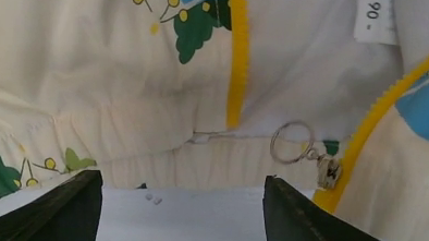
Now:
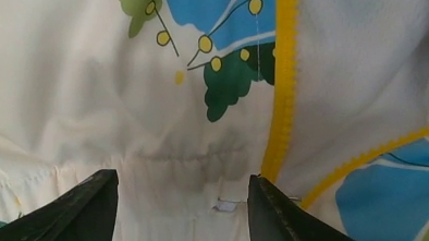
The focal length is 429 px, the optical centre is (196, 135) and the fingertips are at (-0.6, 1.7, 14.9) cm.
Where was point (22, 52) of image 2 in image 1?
[20, 15]
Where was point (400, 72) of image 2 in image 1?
[332, 9]
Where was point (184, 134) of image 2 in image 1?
[162, 76]
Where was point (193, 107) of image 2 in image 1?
[167, 53]
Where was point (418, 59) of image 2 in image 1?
out of view
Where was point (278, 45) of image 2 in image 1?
out of view
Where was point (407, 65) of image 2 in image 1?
[337, 3]
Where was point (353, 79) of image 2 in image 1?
[295, 19]
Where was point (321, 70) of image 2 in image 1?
[269, 14]
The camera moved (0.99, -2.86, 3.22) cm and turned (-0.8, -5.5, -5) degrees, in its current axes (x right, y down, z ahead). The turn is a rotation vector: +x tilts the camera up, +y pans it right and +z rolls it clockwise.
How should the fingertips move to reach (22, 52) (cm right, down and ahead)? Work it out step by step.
In image 1: (20, 15)
Lens distortion: small
Without the rotation = (20, 15) rotated by (0.8, 5.5, 5) degrees = (77, 0)
Disparity in x = 77 - 22 = 55 px
Pixels from centre = 77 - 196 = -119 px
Depth = (focal length × move right - pixels from centre × move ahead) / disparity = (429 × 0.99 - (-119) × 3.22) / 55 = (424.71 - (-383.18)) / 55 = 807.89 / 55 = 14.7 cm
Right of the camera = (x - centre x) × depth / focal length = (22 - 196) × 14.7 / 429 = -6.0 cm
Down from the camera = (y - centre y) × depth / focal length = (52 - 135) × 14.7 / 429 = -2.8 cm
From the fingertips = (right, down, depth) - fingertips = (-6.0, -2.8, 14.7) - (-0.6, 1.7, 14.9) = (-5.4, -4.5, -0.2) cm
Is that point where the fingertips would close? no
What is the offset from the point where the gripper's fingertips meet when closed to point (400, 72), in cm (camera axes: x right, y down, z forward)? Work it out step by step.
In image 1: (332, 9)
Lens distortion: small
Without the rotation = (332, 9) rotated by (0.8, 5.5, 5) degrees = (391, 12)
Disparity in y = 12 - 72 = -60 px
Pixels from centre = 12 - 135 = -123 px
Depth = (focal length × move down - pixels from centre × move ahead) / disparity = (429 × (-2.86) - (-123) × 3.22) / (-60) = (-1226.94 - (-396.06)) / (-60) = -830.88 / (-60) = 13.8 cm
Right of the camera = (x - centre x) × depth / focal length = (400 - 196) × 13.8 / 429 = 6.6 cm
Down from the camera = (y - centre y) × depth / focal length = (72 - 135) × 13.8 / 429 = -2.0 cm
From the fingertips = (right, down, depth) - fingertips = (6.6, -2.0, 13.8) - (-0.6, 1.7, 14.9) = (7.2, -3.7, -1.1) cm
Is that point where the fingertips would close? no
